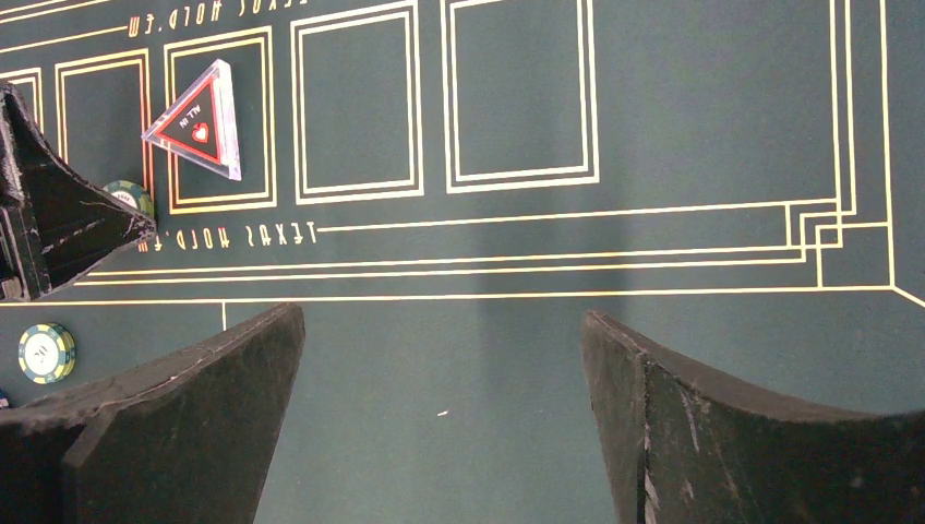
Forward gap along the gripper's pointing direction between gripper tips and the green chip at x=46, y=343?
7 cm more.

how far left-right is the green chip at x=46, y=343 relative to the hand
It's 27 cm left.

